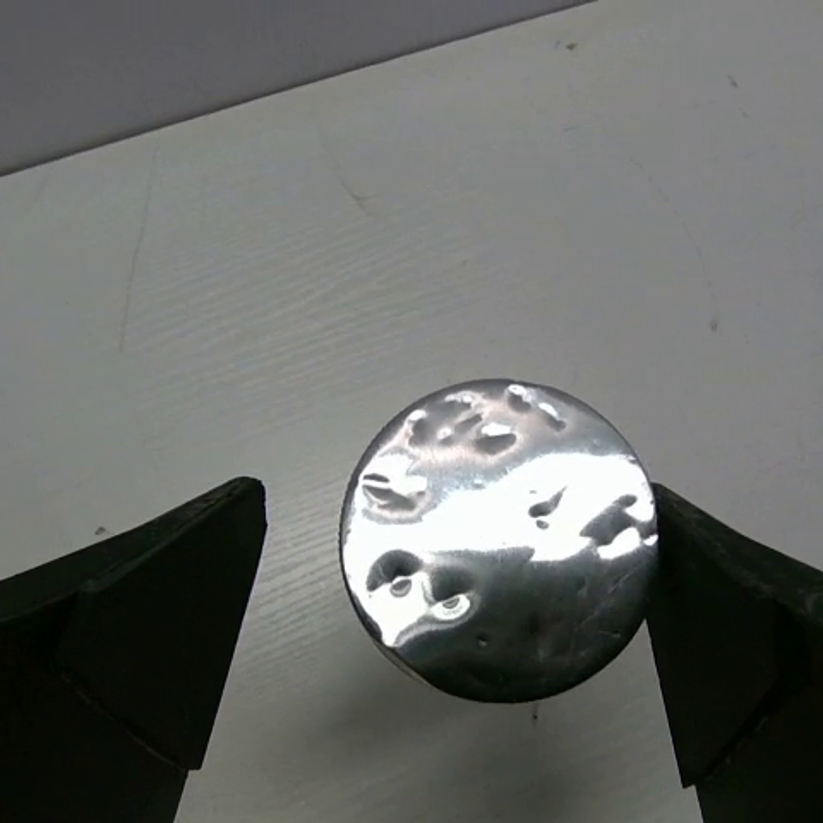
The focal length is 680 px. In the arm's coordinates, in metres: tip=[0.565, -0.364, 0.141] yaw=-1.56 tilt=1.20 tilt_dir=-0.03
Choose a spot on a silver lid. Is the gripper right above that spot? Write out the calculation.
Silver lid: pixel (499, 537)
Going straight down, the gripper lands at: (444, 493)
Gap right in the picture ≈ 0.009 m
Gap up in the picture ≈ -0.013 m
Picture right, in the arm's axes = (cos(yaw), sin(yaw)) = (cos(-1.56), sin(-1.56)) = (0.011, -1.000)
Picture up, in the arm's axes = (-sin(yaw), cos(yaw)) = (1.000, 0.011)
Move = gap right · picture right + gap up · picture up = 0.009 · (0.011, -1.000) + (-0.013) · (1.000, 0.011) = (-0.013, -0.009) m
New position = tip + move = (0.565, -0.364) + (-0.013, -0.009) = (0.552, -0.373) m
Length of the move = √((-0.013)² + (-0.009)²) = 0.016 m
Lined up (within 0.02 m)? 0.016 < 0.02, so yes
